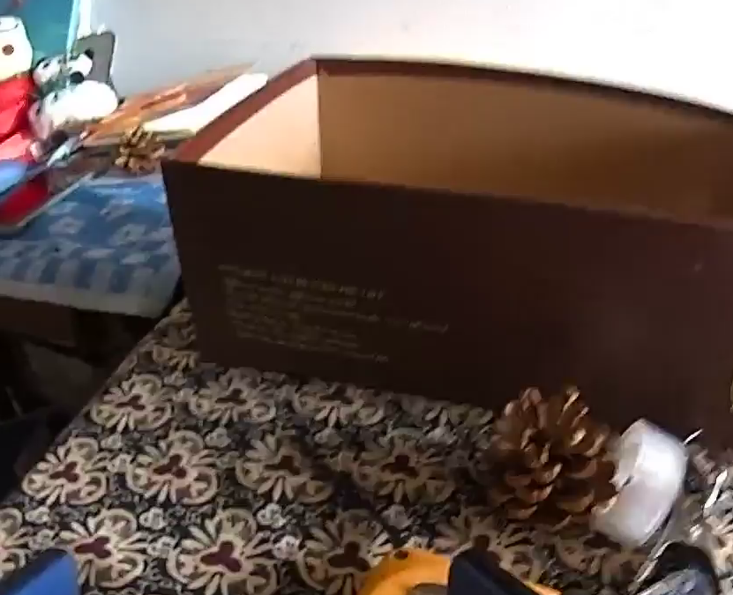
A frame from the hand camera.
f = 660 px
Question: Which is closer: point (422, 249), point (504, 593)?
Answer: point (504, 593)

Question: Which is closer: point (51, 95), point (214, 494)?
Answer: point (214, 494)

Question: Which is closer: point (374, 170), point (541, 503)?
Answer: point (541, 503)

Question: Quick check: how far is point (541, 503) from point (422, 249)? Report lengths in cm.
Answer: 9.7

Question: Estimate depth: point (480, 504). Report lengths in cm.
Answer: 23.3

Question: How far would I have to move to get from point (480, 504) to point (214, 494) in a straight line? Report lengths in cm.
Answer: 10.2

